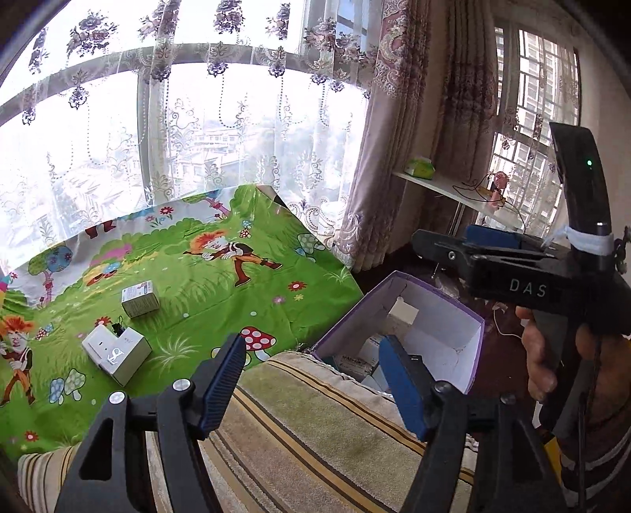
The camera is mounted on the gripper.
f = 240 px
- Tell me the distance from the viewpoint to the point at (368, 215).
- 118.6 cm.
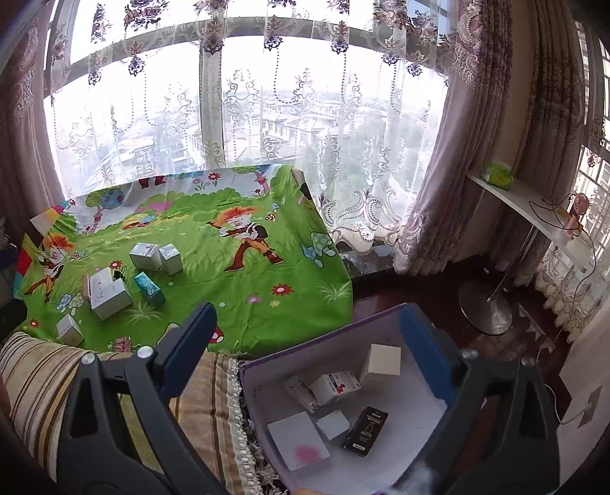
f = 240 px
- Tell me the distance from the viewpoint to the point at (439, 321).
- 103.8 cm.
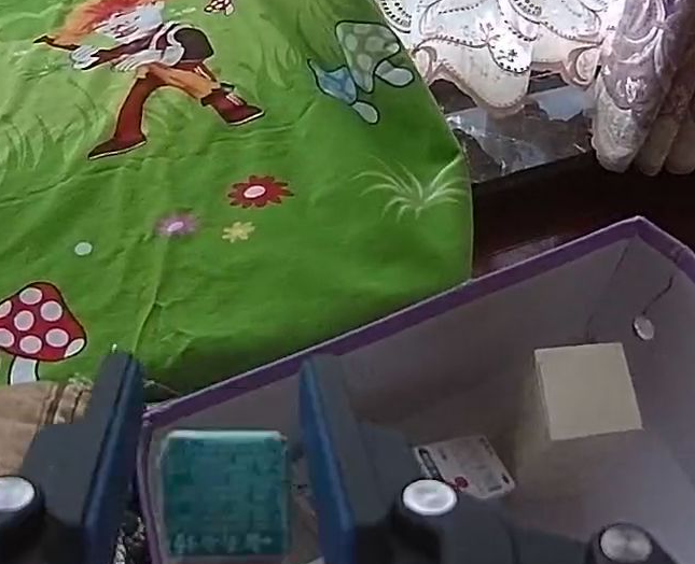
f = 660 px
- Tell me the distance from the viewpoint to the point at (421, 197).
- 38.0 cm.
